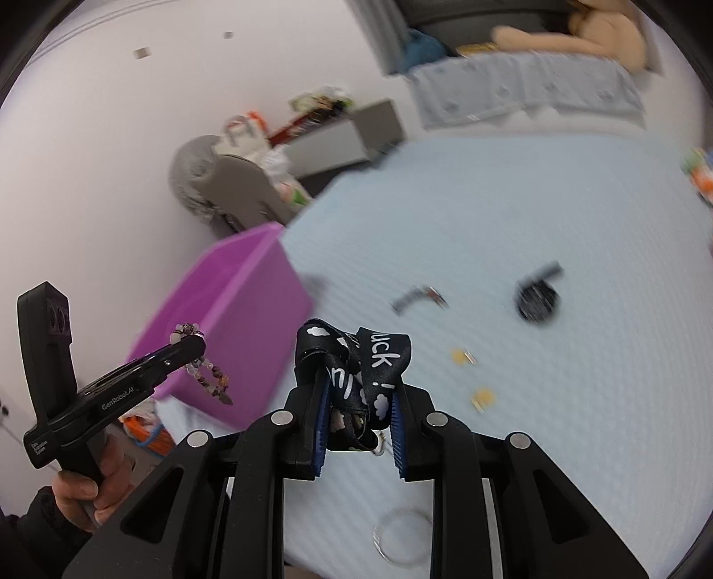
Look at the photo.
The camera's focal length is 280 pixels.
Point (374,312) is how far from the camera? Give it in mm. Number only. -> 466
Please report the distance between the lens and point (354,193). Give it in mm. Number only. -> 901
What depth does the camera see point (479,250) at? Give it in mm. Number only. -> 472
